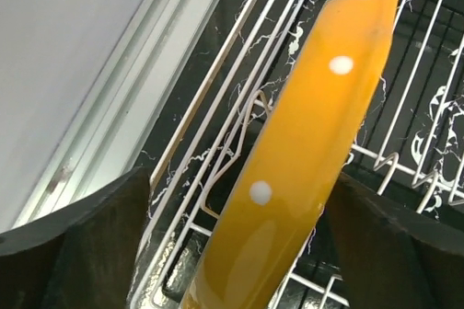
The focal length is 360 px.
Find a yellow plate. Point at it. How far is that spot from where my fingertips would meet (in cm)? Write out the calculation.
Where the fingertips would meet: pixel (238, 179), depth ≈ 14.9 cm
Yellow plate: pixel (316, 130), depth ≈ 10.7 cm
Forward = object depth − fingertip depth = 10.7 − 14.9 = -4.2 cm
Right of the fingertips ≈ 2.4 cm
Down from the fingertips ≈ -2.0 cm
Straight-line distance = √(forward² + right² + down²) = √((-4.2)² + 2.4² + (-2.0)²) = 5.2 cm
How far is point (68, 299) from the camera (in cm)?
7.9
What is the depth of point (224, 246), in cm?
11.1
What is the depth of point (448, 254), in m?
0.06
